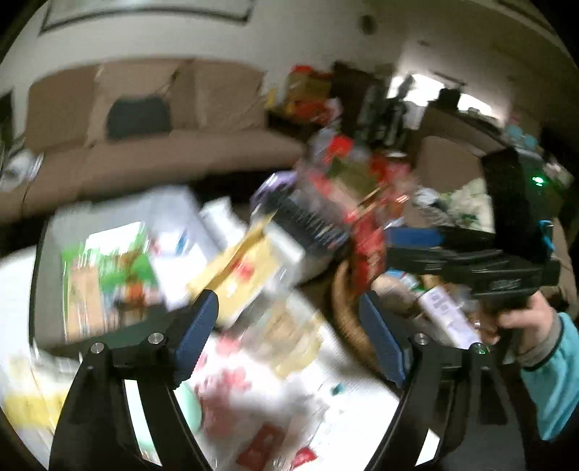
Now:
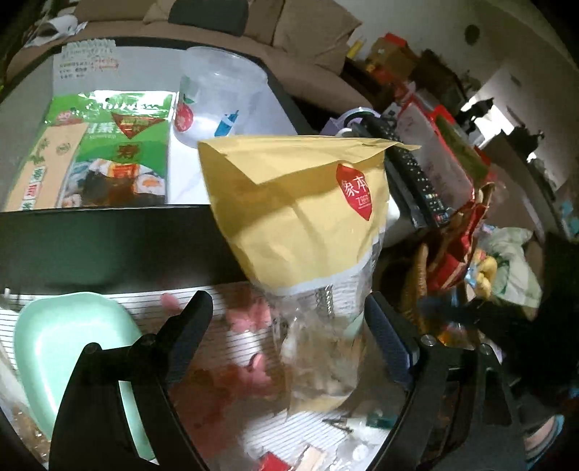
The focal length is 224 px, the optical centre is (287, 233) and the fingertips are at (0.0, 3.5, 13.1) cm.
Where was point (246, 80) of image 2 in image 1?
[180, 209]
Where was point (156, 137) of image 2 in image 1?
[143, 264]
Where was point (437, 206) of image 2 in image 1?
[331, 236]
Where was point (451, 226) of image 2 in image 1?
[353, 242]
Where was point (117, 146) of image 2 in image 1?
[123, 277]
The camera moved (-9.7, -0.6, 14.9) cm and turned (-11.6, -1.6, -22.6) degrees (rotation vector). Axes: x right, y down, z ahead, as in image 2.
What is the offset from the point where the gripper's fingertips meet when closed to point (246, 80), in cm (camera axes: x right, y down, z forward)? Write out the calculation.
Match in image 1: (180, 209)
Lens distortion: too large to triangulate
Estimated depth ≈ 20.8 cm
Right of the camera ≈ -4.6 cm
Down from the camera ≈ -17.2 cm
From the fingertips = (right, down, depth) - fingertips = (-4.6, -17.2, 20.8) - (0.0, 3.5, 13.1) = (-4.6, -20.7, 7.7) cm
Is that point where the fingertips would close? no
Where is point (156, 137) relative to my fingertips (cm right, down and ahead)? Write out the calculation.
Match in image 1: (143, 264)
Lens distortion: too large to triangulate
Estimated depth ≈ 22.7 cm
Right of the camera ≈ -16.5 cm
Down from the camera ≈ -11.9 cm
From the fingertips = (right, down, depth) - fingertips = (-16.5, -11.9, 22.7) - (0.0, 3.5, 13.1) = (-16.5, -15.4, 9.6) cm
Is that point where the fingertips would close? no
